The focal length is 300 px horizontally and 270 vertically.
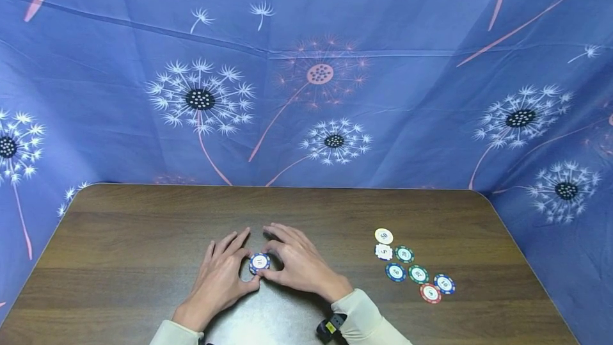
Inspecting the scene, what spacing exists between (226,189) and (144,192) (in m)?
0.195

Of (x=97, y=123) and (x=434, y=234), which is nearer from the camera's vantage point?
(x=97, y=123)

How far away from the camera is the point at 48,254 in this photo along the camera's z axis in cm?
55.4

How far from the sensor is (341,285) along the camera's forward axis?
0.506 metres

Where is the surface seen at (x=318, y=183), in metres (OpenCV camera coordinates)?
(0.029, 0.029, 0.742)

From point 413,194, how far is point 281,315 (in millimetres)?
462

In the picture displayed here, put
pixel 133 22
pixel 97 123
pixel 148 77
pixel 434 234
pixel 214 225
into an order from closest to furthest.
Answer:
pixel 133 22
pixel 148 77
pixel 97 123
pixel 214 225
pixel 434 234

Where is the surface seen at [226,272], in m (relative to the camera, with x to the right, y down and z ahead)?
(-0.138, 0.188, 0.513)

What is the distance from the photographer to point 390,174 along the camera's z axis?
740mm

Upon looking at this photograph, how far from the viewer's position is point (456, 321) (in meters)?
0.602

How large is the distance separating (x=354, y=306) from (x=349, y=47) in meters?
0.430

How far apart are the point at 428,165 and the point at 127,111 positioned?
0.659 meters

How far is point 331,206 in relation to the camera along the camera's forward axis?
732 mm

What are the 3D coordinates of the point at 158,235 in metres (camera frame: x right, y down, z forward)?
(-0.312, 0.148, 0.615)

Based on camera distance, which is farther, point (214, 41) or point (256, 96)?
point (256, 96)

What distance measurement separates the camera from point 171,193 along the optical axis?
0.693 meters

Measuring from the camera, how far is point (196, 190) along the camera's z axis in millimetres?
705

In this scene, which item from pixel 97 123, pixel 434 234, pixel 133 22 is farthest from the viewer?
pixel 434 234

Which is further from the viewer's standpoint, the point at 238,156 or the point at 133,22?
the point at 238,156

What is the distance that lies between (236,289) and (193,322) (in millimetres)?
84

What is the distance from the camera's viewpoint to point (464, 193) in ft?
2.721

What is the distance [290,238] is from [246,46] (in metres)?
0.375

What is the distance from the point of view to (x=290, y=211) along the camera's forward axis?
70.3cm
